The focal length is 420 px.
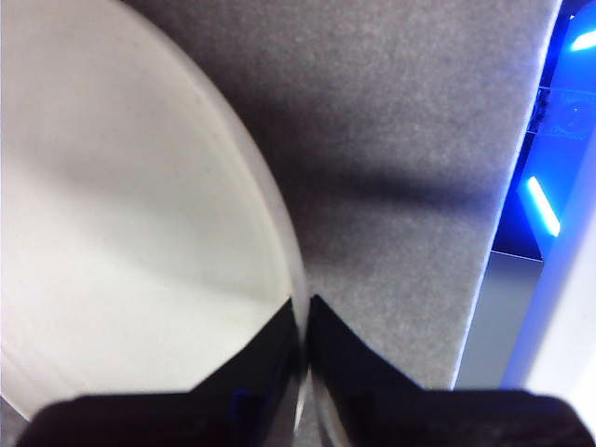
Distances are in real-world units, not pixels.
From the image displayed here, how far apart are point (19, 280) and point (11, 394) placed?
0.062 metres

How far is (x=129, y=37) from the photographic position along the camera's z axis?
138 millimetres

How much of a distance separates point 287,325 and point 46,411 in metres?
0.060

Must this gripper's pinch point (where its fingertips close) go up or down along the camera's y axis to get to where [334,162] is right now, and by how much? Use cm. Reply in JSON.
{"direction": "up", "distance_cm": 5.2}

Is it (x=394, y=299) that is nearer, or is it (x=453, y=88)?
(x=453, y=88)

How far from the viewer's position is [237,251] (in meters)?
0.155

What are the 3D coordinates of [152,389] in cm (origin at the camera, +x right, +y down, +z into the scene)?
(-6.9, 7.5, 19.3)

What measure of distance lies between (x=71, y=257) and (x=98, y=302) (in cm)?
2.3

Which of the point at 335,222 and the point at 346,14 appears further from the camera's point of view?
the point at 335,222

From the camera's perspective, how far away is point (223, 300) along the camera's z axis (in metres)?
0.166

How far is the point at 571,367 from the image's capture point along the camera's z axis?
0.167 meters

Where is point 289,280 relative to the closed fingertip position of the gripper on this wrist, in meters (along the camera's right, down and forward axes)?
(-0.007, -0.009, 0.027)

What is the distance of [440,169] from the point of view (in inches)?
5.82

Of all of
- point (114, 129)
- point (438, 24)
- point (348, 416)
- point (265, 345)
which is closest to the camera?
point (348, 416)

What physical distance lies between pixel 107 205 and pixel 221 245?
5.2 centimetres

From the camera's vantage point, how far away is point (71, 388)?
0.692 feet

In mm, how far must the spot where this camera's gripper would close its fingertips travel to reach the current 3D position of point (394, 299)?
58

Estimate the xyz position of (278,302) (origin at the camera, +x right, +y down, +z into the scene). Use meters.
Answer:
(-0.009, 0.029, 0.154)

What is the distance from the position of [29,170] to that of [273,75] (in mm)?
108

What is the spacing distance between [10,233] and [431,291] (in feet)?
0.598

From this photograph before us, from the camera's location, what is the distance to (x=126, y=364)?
19.6 centimetres

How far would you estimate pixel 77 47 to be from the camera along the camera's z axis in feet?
0.477

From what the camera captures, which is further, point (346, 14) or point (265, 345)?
point (346, 14)

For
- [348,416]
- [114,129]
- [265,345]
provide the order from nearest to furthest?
[348,416], [265,345], [114,129]

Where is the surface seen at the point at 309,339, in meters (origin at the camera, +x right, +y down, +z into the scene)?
(0.001, 0.031, 0.114)

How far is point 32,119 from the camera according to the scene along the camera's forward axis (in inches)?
6.41

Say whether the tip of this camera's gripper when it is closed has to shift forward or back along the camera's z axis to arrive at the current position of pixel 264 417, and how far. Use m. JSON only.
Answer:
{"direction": "back", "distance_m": 0.049}
